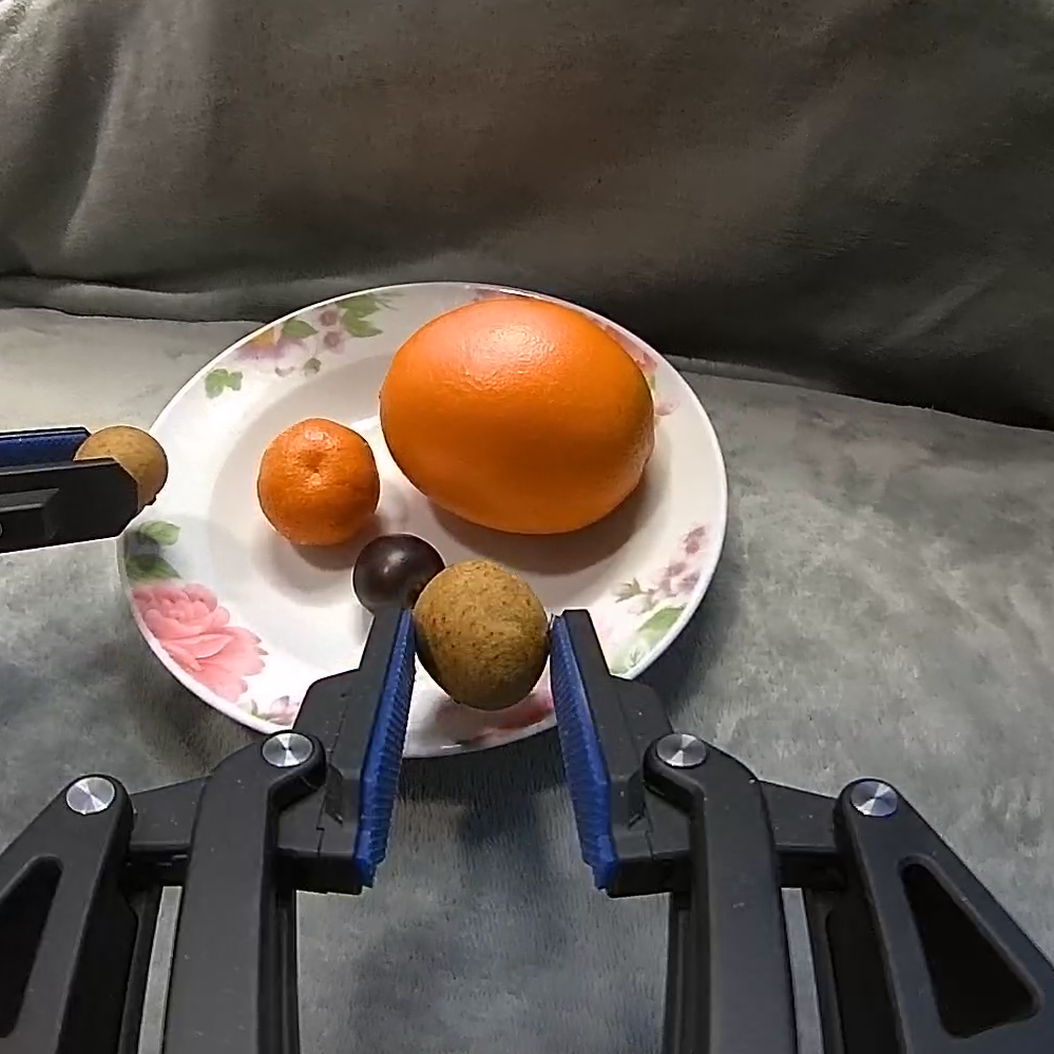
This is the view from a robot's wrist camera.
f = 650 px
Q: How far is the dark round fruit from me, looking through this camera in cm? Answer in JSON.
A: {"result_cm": 16.8}
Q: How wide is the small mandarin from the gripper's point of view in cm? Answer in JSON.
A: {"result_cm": 3.7}
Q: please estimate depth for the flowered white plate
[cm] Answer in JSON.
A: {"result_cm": 18.2}
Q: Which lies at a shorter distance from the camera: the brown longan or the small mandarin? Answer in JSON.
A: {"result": "brown longan"}
